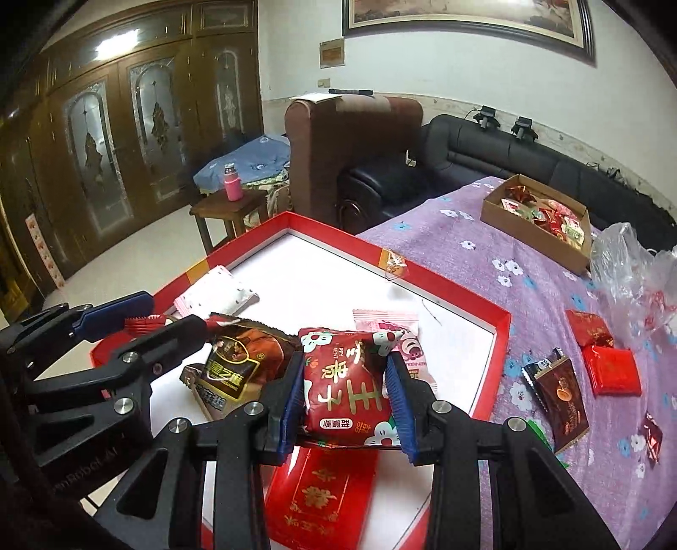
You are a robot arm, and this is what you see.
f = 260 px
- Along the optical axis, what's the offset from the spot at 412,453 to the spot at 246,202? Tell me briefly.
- by 41.9 inches
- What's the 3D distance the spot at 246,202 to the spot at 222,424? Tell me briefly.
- Approximately 48.9 inches.
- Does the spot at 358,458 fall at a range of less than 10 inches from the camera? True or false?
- true
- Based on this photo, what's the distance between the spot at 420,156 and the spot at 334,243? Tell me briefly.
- It's about 55.3 inches.
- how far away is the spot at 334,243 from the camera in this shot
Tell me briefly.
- It's roughly 10.6 inches from the lens.
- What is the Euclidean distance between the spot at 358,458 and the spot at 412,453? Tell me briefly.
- It's about 2.9 inches.
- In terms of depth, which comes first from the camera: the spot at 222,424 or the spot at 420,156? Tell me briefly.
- Closer: the spot at 222,424
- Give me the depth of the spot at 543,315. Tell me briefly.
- I'd say 8.8 inches.
